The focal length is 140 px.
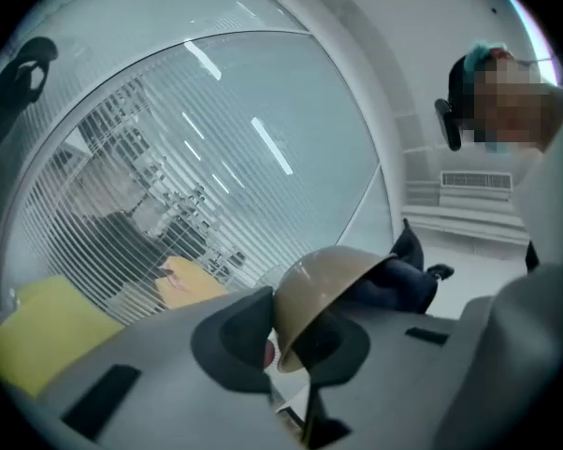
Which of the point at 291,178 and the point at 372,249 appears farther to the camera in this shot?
the point at 372,249

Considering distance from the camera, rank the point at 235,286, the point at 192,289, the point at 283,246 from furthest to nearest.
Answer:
the point at 283,246, the point at 235,286, the point at 192,289

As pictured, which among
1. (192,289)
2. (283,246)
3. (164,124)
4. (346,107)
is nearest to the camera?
(164,124)

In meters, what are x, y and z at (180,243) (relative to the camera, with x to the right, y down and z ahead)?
(-0.279, 0.054, 0.341)

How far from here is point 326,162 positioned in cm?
60.2

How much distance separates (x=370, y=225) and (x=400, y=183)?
2.997 feet

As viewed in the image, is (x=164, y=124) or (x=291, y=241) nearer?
(x=164, y=124)

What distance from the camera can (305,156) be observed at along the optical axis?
529 millimetres

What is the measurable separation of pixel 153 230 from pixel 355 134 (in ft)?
3.54

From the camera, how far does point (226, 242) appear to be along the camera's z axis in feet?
1.35

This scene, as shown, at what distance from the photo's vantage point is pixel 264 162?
0.44 metres

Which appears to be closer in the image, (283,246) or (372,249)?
(283,246)

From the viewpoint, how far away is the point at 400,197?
1.34m

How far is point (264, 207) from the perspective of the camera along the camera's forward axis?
1.516 ft

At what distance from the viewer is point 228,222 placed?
406 mm

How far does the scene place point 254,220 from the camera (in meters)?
0.45

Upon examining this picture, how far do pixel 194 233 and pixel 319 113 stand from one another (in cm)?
71.5

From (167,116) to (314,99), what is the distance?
0.61m

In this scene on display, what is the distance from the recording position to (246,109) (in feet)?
1.22

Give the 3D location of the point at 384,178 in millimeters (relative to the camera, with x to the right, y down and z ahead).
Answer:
(876, -388, 1012)

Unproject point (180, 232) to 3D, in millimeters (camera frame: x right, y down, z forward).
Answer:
(-278, 22, 336)

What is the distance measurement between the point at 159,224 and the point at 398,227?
209.8 cm

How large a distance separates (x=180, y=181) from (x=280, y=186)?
313 millimetres
